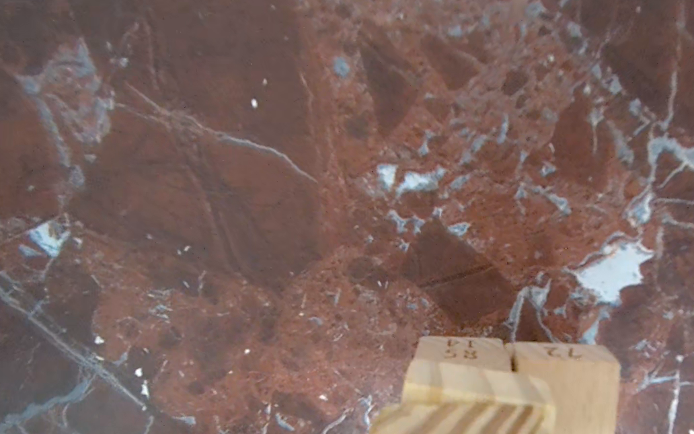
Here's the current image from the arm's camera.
How far is the spot at (x=307, y=388) from me, looking through this camera?
Answer:
146 millimeters
Which has the larger distance to the camera, the spot at (x=150, y=116) or the spot at (x=557, y=11)?
Answer:
The spot at (x=150, y=116)
How far off is the spot at (x=590, y=36) from whoever took this picture?
Answer:
120 millimeters
Estimate the camera's range to the spot at (x=391, y=307).
Answer:
138 millimeters
Let me know the depth of the spot at (x=364, y=182).
Answer:
139 millimeters
